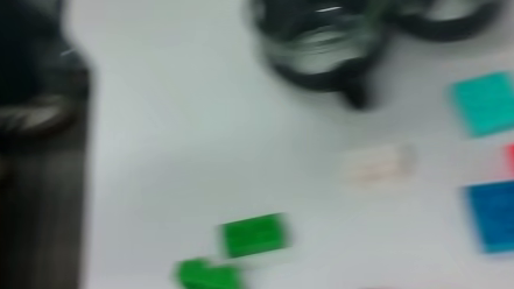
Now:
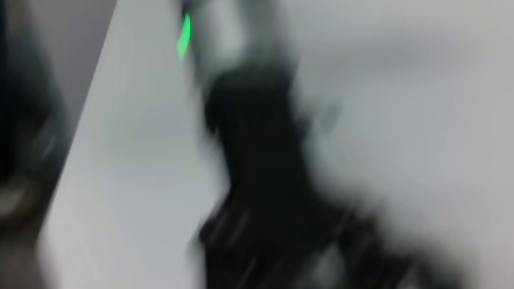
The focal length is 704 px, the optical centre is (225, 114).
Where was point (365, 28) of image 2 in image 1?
out of view
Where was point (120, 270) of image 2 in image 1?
[152, 35]
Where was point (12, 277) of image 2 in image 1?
[68, 176]
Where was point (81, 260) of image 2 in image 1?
[111, 36]
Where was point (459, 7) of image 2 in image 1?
out of view
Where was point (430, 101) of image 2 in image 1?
out of view
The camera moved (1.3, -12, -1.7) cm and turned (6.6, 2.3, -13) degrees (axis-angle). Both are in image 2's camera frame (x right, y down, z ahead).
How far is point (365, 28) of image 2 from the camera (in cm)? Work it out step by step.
Match in image 1: out of view, so can't triangulate
Depth ≈ 65.0 cm
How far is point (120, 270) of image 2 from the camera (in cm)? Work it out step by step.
Match in image 1: (152, 35)
Lens distortion: small
Corrected for the turn = (152, 35) rotated by (-6.6, -2.3, 13) degrees = (135, 98)
Parallax in y = 98 − 270 = -172 px
Pixels from centre = 98 − 114 = -16 px
Depth = (focal length × move down − pixels from centre × move ahead) ÷ parallax = (704 × (-12) − (-16) × (-1.7)) ÷ (-172) = (-8448 − 27.2) ÷ (-172) = -8475.2 ÷ (-172) = 49.3 cm
